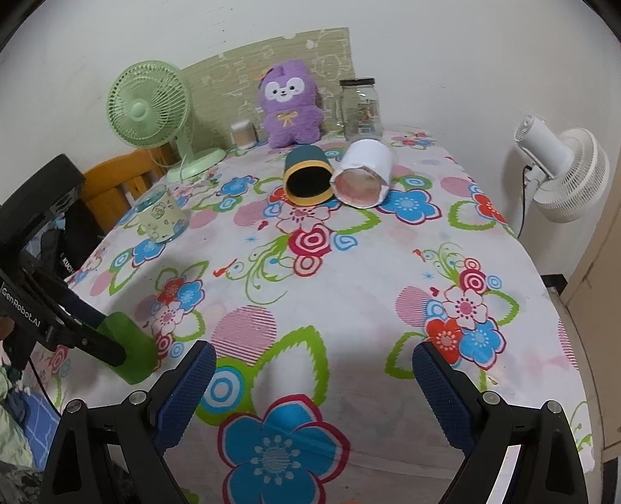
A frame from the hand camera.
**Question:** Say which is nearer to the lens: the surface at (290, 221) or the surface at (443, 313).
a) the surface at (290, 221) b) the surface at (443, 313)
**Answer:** b

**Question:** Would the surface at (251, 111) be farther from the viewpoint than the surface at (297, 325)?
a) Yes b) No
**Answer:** a

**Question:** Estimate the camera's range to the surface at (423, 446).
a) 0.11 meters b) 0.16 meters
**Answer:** a

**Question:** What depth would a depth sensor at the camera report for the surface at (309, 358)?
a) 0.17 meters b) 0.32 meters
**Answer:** a

